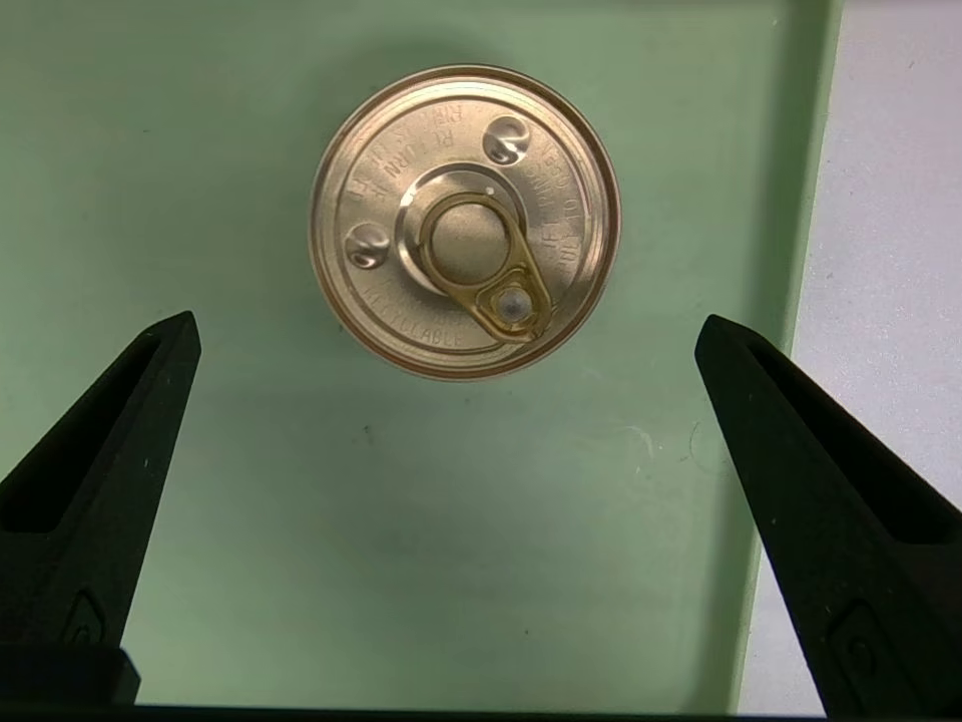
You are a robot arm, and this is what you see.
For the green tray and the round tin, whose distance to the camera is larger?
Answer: The green tray.
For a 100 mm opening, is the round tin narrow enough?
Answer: Yes.
